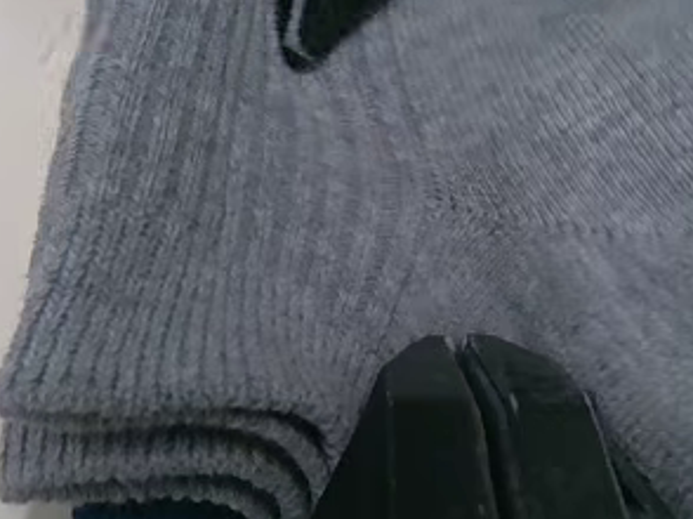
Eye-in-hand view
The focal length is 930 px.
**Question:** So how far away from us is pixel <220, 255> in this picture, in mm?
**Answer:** 94 mm.

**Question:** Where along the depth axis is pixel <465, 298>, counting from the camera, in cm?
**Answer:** 10.0 cm.

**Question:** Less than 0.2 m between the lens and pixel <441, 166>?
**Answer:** Yes.

